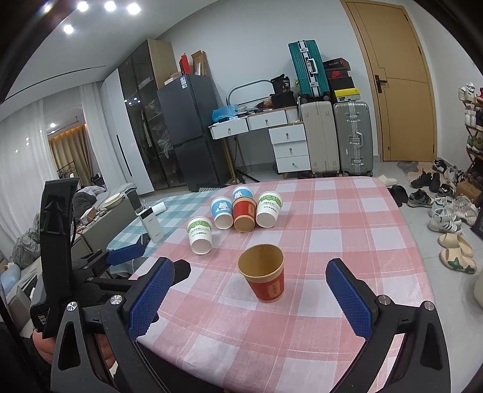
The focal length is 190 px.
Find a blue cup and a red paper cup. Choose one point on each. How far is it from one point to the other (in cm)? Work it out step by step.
Blue cup: at (222, 205), depth ≈ 55.0 cm
Red paper cup: at (260, 264), depth ≈ 30.8 cm
Difference in the image plane ≈ 14.4 cm
Depth difference = 55.0 − 30.8 = 24.2 cm
Total distance = √(difference in the image plane² + depth difference²) = √(14.4² + 24.2²) = 28.2 cm
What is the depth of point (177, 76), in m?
1.82
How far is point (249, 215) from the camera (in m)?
0.49
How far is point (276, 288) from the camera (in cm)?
27.6
